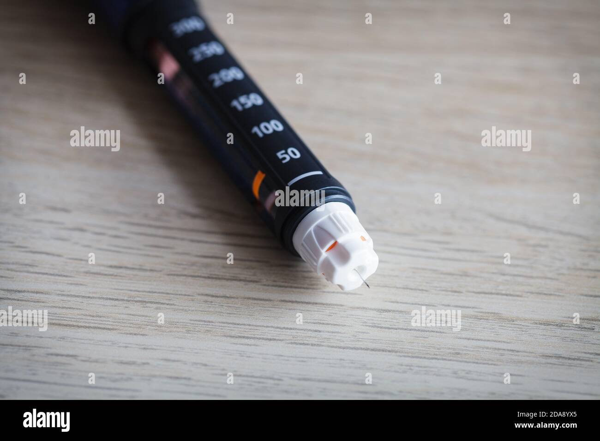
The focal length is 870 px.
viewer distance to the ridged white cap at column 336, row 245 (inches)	6
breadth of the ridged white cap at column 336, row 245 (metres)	0.01
